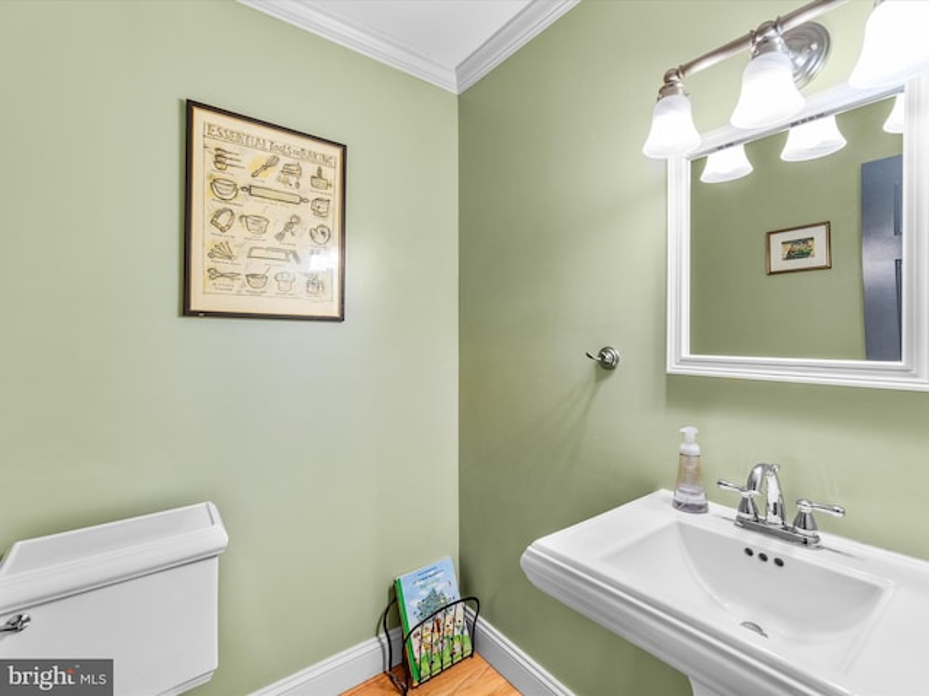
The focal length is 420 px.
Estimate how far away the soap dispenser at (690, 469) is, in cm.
101.8
